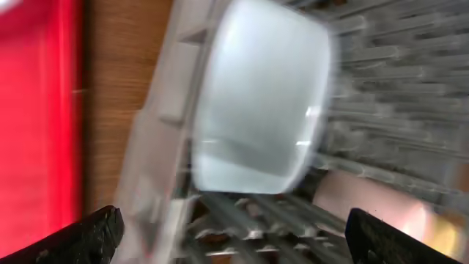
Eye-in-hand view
- the red serving tray at <39, 94> left-right offset from the gripper axis: Left by 13.0 cm.
- TCP approach distance the red serving tray at <39, 94>: 8.2 cm.
- Image vertical correction to aim the fingers at the red serving tray at <39, 94>: Up.
